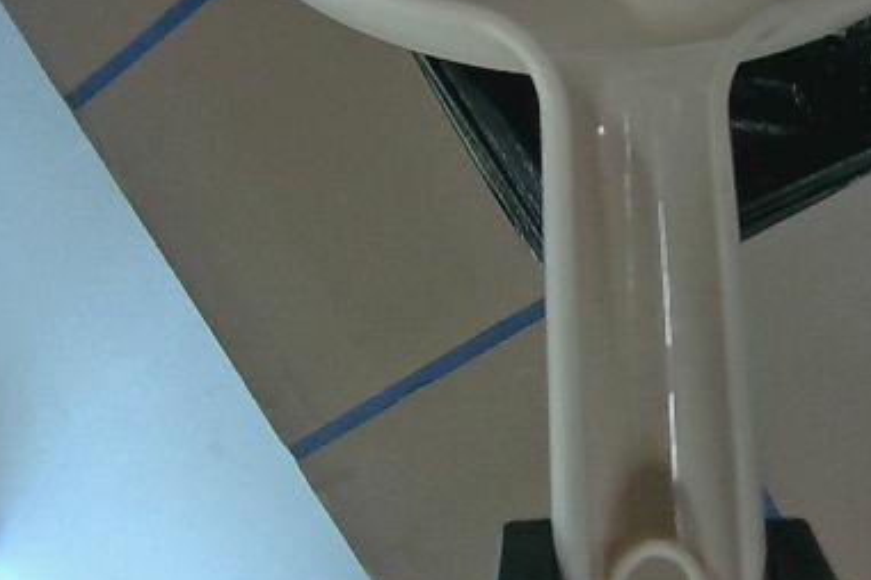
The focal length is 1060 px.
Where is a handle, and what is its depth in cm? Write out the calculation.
Position in the image: (645, 350)
Edges: (550, 411), (748, 399)
Size in the image = sqrt((748 - 550)^2 + (411 - 399)^2) = 198 px
Physical size: about 2.8 cm
Depth = focal length * physical size / size in the image = 1060 * 2.8 / 198 = 15.0 cm
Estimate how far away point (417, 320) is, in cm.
58.5
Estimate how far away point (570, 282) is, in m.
0.15
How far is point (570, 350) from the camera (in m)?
0.15
